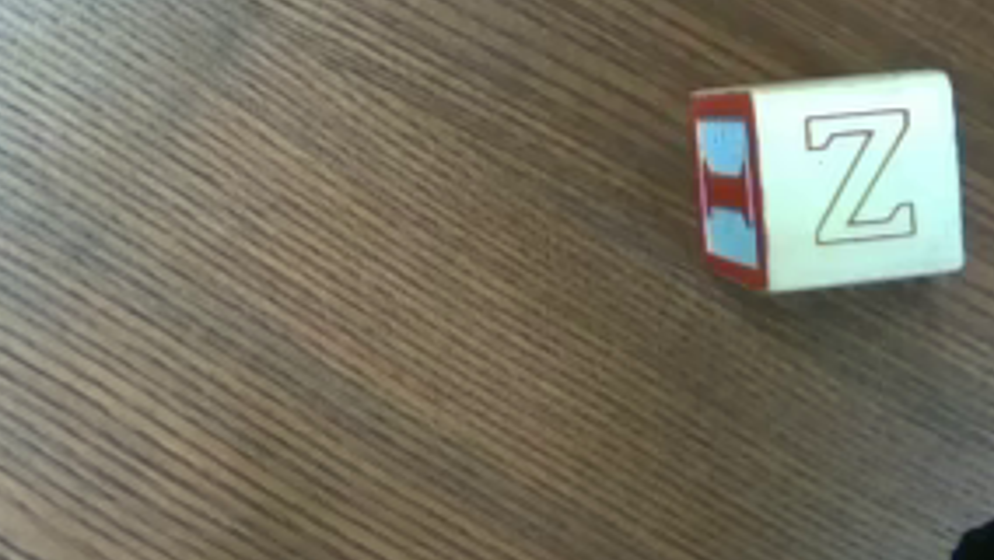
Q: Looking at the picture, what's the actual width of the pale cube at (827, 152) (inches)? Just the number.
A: 1.5
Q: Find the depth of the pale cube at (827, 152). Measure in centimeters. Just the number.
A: 16.3
